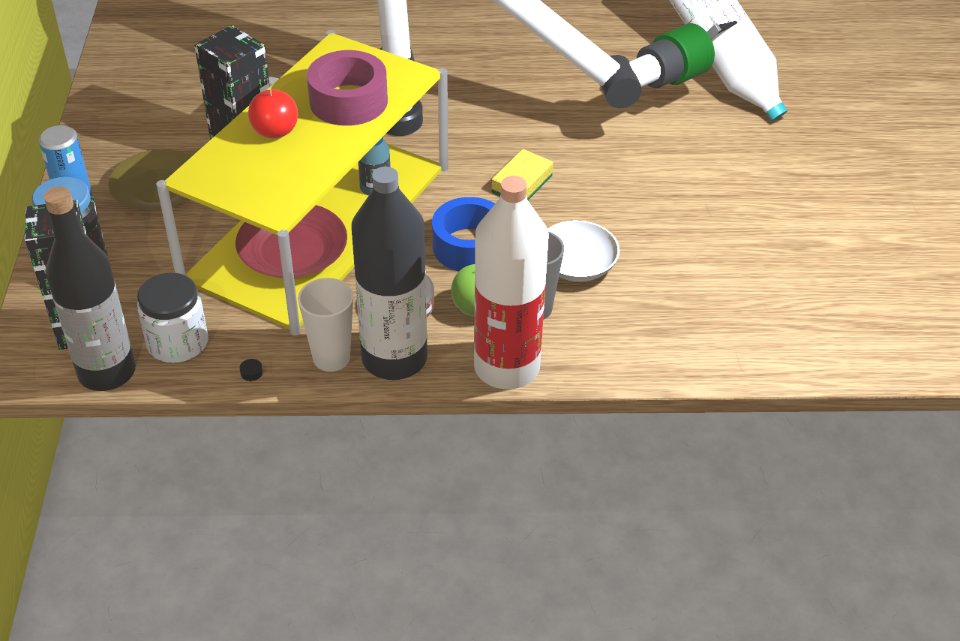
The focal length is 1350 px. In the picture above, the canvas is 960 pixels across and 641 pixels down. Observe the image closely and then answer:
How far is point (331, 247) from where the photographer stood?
1917 mm

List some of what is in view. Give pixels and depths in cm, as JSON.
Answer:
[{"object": "bowl", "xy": [586, 250], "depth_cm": 193.9}, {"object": "sponge", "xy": [526, 169], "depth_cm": 202.5}]

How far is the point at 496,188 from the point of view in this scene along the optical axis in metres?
2.018

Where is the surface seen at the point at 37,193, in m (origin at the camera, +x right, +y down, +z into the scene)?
(-0.596, -0.171, 1.820)

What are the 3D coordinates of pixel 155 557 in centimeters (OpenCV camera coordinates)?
(-55.1, 40.2, 229.8)

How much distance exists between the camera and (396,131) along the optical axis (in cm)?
211.2

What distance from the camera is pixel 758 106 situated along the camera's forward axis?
2145 mm

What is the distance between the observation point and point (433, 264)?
1921 mm

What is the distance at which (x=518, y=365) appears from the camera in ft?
5.677

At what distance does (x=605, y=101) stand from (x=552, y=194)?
24.8 cm

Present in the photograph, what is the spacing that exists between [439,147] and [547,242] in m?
0.472

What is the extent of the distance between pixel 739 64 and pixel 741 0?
0.338 meters

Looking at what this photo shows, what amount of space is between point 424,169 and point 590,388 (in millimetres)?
488

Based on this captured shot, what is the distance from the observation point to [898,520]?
236.8 centimetres

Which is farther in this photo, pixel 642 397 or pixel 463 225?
pixel 463 225

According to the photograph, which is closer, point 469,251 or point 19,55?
point 469,251

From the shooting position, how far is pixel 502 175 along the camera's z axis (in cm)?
201.5

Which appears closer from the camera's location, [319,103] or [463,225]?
[319,103]
